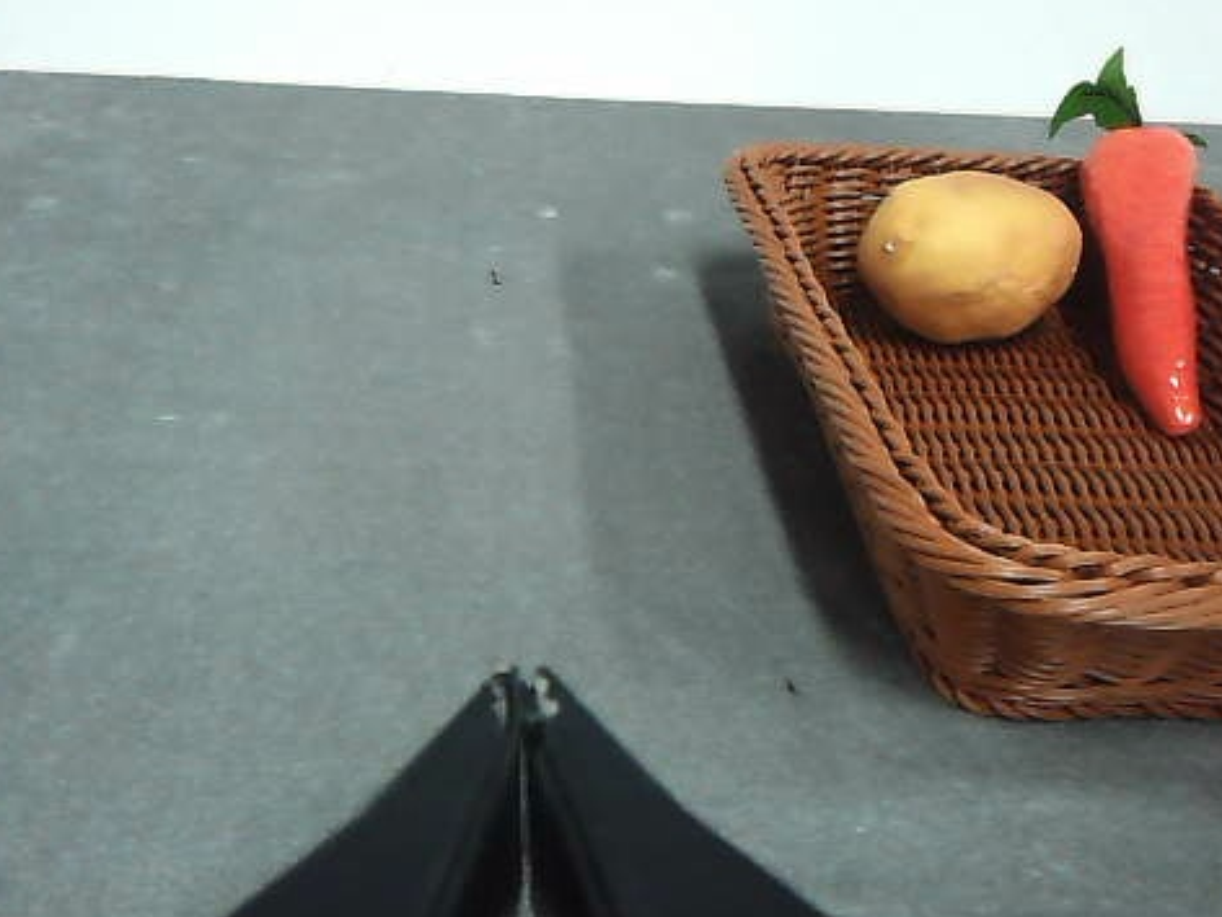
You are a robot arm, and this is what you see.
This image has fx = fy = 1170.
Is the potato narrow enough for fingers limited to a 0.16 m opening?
yes

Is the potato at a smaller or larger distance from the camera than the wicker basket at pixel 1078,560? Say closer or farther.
farther

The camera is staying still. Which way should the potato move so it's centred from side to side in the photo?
left

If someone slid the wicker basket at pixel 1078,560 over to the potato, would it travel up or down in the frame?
up

